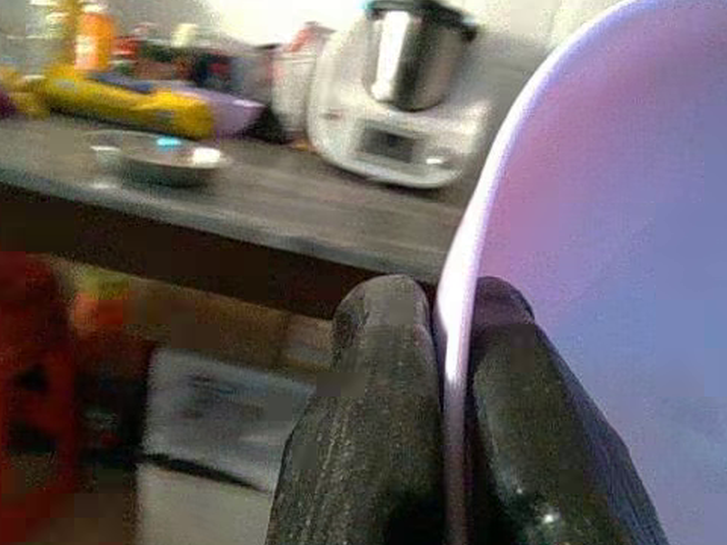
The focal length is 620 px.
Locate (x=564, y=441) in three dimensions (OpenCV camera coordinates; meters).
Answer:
(0.020, 0.017, 0.061)

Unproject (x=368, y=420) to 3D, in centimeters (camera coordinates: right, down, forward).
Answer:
(0.1, 1.5, 6.2)

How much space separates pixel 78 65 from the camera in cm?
99.7

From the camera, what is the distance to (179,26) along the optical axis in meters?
1.17

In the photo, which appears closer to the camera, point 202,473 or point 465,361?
point 465,361

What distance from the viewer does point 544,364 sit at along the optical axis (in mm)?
69

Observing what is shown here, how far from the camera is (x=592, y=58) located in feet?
0.31

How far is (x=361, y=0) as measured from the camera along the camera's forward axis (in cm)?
115.0

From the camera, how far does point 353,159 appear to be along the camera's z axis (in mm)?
933

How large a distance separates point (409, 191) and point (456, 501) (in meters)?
0.90

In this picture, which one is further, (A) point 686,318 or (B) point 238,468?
(B) point 238,468

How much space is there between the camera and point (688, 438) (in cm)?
13.1

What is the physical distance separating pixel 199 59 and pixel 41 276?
0.48 m

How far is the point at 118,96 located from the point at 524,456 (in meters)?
0.95

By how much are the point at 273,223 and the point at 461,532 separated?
22.32 inches

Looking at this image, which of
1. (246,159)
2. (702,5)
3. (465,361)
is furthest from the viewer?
(246,159)

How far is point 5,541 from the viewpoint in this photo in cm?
90.7

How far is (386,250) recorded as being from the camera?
0.62 metres

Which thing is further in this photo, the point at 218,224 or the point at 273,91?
the point at 273,91

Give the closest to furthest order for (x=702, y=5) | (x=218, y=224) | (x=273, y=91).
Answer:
1. (x=702, y=5)
2. (x=218, y=224)
3. (x=273, y=91)

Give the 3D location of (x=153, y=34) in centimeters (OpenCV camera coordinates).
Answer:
(-36.7, -41.7, 106.8)

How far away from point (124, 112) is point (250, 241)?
0.43 meters

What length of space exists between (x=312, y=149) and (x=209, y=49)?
0.28 m
